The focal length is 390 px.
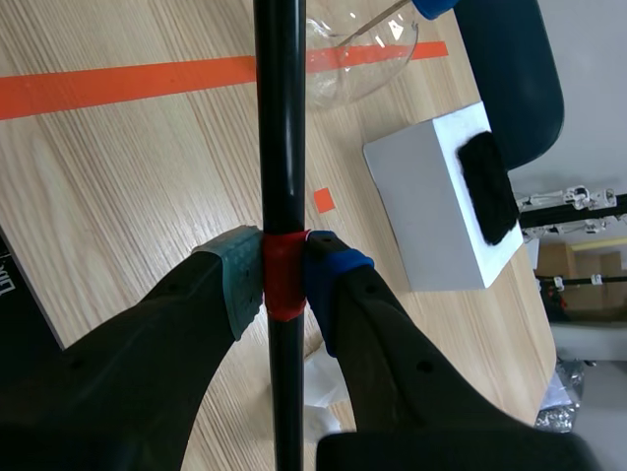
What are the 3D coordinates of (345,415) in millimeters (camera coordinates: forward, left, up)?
(313, -26, -147)

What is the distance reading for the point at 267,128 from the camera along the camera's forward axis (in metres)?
0.103

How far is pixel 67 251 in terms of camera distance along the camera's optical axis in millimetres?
200

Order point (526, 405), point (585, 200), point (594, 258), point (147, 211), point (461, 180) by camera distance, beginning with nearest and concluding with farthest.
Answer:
1. point (147, 211)
2. point (461, 180)
3. point (526, 405)
4. point (585, 200)
5. point (594, 258)

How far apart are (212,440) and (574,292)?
2580 millimetres

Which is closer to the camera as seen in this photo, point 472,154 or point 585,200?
point 472,154

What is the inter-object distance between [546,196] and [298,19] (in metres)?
1.961

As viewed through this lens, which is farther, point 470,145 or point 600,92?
point 600,92

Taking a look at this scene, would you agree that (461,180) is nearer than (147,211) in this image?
No

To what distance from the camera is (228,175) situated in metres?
0.269

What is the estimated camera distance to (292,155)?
4.18 inches

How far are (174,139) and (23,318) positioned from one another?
12.9 cm

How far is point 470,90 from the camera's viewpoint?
0.555 metres

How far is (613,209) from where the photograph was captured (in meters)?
1.607

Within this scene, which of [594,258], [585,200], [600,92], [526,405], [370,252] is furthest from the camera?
[594,258]

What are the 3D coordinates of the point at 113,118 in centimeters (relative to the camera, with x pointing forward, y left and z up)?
(22.3, 11.6, 6.8)

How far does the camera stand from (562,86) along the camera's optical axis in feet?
4.374

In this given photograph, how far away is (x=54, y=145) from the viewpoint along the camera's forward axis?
201mm

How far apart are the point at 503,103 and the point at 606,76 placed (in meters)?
0.973

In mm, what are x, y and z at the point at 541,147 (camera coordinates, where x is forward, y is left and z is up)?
(632, -383, 148)

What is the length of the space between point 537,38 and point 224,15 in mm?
547

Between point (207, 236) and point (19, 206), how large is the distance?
10.0 cm

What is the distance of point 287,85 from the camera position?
98 millimetres
